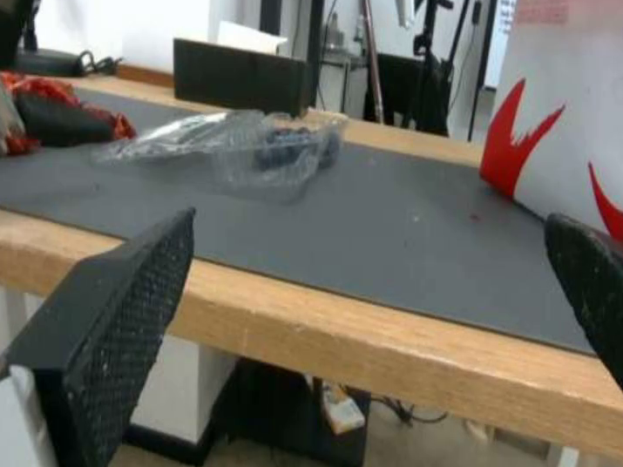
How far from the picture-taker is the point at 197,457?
116.4 centimetres

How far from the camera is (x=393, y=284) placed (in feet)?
0.85

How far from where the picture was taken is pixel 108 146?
0.42 m

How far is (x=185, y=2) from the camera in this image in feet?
2.73

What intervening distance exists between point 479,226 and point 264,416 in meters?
0.99

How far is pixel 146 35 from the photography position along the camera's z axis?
2.842 ft

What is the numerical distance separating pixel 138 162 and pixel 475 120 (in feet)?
8.70

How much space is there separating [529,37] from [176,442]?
3.627ft

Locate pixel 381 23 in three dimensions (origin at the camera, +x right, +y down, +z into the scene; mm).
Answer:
(460, -1030, 2710)

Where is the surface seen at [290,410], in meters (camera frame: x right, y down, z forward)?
(-0.059, 0.391, 1.262)

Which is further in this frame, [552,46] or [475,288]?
[552,46]

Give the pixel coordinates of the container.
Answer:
[261,142]

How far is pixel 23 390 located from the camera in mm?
67

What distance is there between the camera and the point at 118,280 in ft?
0.29

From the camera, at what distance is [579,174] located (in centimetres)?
35.3

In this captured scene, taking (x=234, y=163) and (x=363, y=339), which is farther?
(x=234, y=163)

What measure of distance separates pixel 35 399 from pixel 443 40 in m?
2.63

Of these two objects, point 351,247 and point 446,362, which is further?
point 351,247
